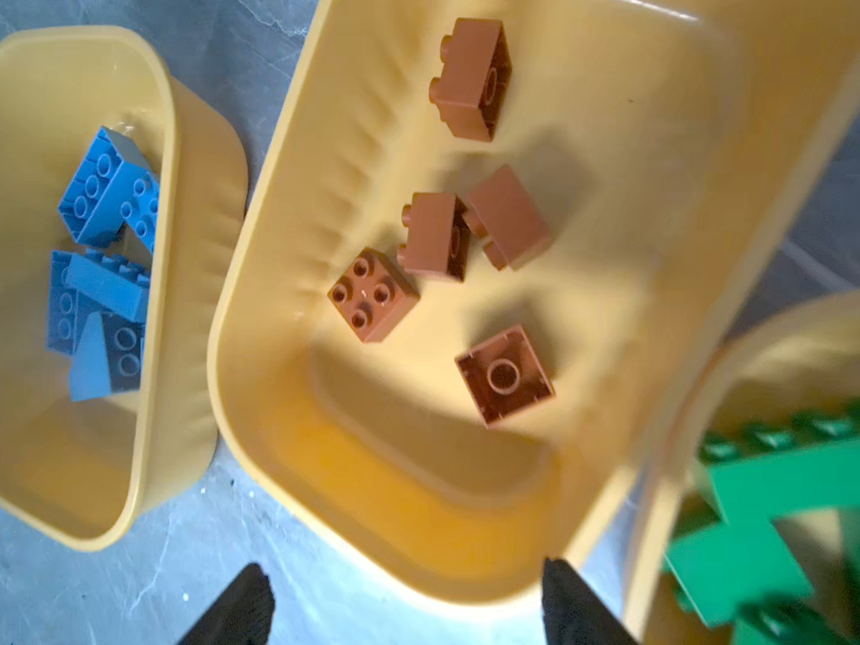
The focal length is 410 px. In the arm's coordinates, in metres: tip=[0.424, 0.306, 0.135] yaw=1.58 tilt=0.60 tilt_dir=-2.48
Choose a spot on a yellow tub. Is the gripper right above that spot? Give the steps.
Yellow tub: pixel (679, 107)
Where the gripper would land: (481, 459)
Offset right in the image ≈ 0.079 m
Offset up in the image ≈ 0.141 m
Image right, in the arm's axes = (cos(yaw), sin(yaw)) = (cos(1.58), sin(1.58)) = (-0.009, 1.000)
Image up, in the arm's axes = (-sin(yaw), cos(yaw)) = (-1.000, -0.009)
Move = offset right · image right + offset up · image up = 0.079 · (-0.009, 1.000) + 0.141 · (-1.000, -0.009) = (-0.142, 0.078) m
Target = tip + move = (0.424, 0.306) + (-0.142, 0.078) = (0.282, 0.384) m
Length of the move = √((-0.142)² + 0.078²) = 0.162 m
Lined up (within 0.02 m)? 0.162 ≥ 0.02, so no
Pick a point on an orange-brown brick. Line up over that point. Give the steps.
Orange-brown brick: pixel (371, 295)
Where the gripper would land: (481, 459)
Offset right in the image ≈ -0.046 m
Offset up in the image ≈ 0.073 m
Image right, in the arm's axes = (cos(yaw), sin(yaw)) = (cos(1.58), sin(1.58)) = (-0.009, 1.000)
Image up, in the arm's axes = (-sin(yaw), cos(yaw)) = (-1.000, -0.009)
Move = offset right · image right + offset up · image up = -0.046 · (-0.009, 1.000) + 0.073 · (-1.000, -0.009) = (-0.073, -0.047) m
Target = tip + move = (0.424, 0.306) + (-0.073, -0.047) = (0.351, 0.259) m
Length of the move = √((-0.073)² + (-0.047)²) = 0.087 m
Lined up before the move (within 0.02 m)? 0.087 ≥ 0.02, so no
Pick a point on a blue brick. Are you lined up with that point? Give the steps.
Blue brick: pixel (108, 279)
Where the gripper would land: (481, 459)
Offset right in the image ≈ -0.211 m
Offset up in the image ≈ 0.088 m
Image right, in the arm's axes = (cos(yaw), sin(yaw)) = (cos(1.58), sin(1.58)) = (-0.009, 1.000)
Image up, in the arm's axes = (-sin(yaw), cos(yaw)) = (-1.000, -0.009)
Move = offset right · image right + offset up · image up = -0.211 · (-0.009, 1.000) + 0.088 · (-1.000, -0.009) = (-0.086, -0.212) m
Target = tip + move = (0.424, 0.306) + (-0.086, -0.212) = (0.338, 0.094) m
Length of the move = √((-0.086)² + (-0.212)²) = 0.229 m
Lined up (within 0.02 m)? 0.229 ≥ 0.02, so no
